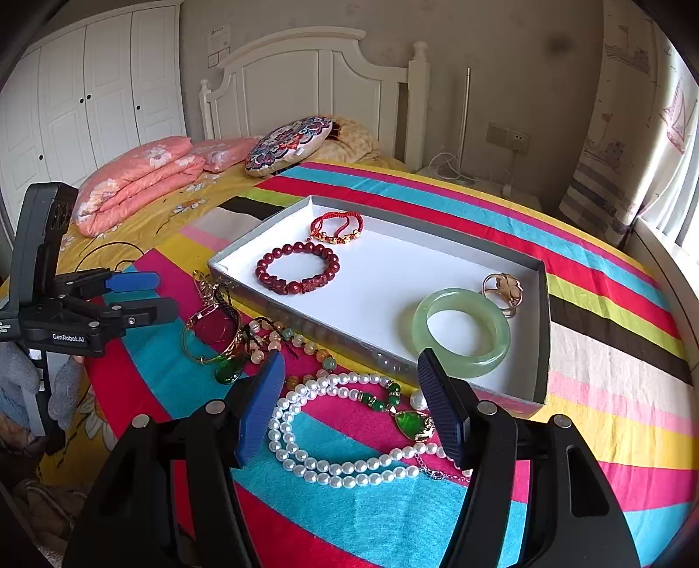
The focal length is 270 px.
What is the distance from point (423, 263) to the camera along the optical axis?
0.879 feet

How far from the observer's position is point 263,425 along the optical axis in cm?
8.3

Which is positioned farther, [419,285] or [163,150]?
[163,150]

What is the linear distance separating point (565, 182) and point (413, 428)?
3.755 ft

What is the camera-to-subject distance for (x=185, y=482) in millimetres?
113

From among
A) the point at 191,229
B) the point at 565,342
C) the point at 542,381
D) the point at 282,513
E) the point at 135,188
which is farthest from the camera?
the point at 135,188

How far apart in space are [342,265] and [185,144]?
49.10 inches

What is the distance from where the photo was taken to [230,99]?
4.147ft

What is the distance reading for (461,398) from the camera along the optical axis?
80 mm

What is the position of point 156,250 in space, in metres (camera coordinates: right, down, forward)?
(-0.279, -0.055, 0.309)

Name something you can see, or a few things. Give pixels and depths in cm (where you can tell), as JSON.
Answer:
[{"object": "pearl necklace", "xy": [345, 472]}, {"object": "jade bangle", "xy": [461, 332]}, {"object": "white-lined tray", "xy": [540, 332], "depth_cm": 17.6}]

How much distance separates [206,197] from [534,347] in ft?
3.44

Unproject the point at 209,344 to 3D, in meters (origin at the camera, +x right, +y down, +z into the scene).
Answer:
(-0.117, 0.045, 0.196)

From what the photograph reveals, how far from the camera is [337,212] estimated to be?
1.033ft

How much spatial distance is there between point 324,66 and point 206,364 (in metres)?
1.31

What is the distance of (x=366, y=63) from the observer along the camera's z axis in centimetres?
84.1

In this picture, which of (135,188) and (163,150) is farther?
(163,150)

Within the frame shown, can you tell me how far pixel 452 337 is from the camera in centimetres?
19.8
